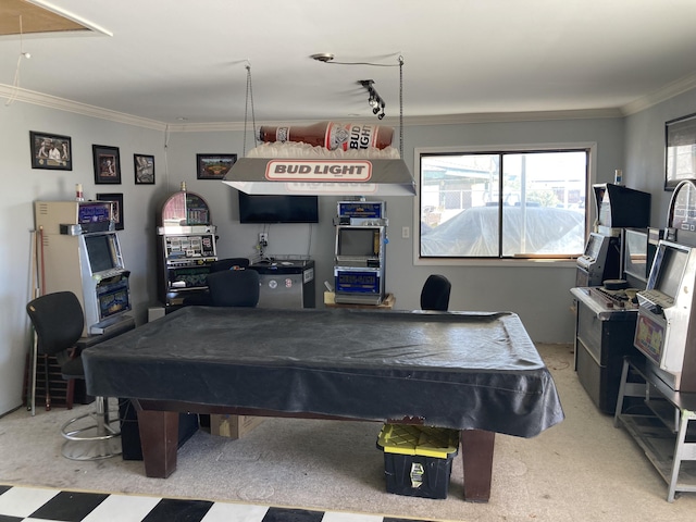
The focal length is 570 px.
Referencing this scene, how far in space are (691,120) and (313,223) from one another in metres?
3.71

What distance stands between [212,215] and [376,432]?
11.8ft

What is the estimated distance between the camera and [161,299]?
620 cm

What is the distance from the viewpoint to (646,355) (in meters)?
3.42

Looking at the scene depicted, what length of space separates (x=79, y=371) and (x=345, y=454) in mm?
1755

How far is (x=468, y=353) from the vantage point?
303 cm

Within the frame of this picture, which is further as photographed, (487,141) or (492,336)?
(487,141)

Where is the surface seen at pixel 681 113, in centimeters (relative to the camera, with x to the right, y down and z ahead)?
(252, -111, 428)

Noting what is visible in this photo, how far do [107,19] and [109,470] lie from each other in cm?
253

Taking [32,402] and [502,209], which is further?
[502,209]

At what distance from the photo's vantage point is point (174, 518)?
9.41 feet

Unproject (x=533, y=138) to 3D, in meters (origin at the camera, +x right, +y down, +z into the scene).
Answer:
(1.93, -1.28, 5.90)

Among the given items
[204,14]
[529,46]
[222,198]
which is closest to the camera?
[204,14]

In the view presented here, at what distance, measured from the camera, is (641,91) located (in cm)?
470

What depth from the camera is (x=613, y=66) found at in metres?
3.77

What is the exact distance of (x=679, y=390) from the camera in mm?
3047

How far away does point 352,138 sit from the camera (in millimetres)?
3363

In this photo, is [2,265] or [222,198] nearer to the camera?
[2,265]

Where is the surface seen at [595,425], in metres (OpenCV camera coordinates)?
(1.74, 1.16, 3.97)

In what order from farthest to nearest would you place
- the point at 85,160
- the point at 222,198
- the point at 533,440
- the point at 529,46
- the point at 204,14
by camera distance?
the point at 222,198 > the point at 85,160 > the point at 533,440 > the point at 529,46 > the point at 204,14

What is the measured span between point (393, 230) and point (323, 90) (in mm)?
2161

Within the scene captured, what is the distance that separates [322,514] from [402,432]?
0.65 meters

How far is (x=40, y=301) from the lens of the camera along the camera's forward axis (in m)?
3.68
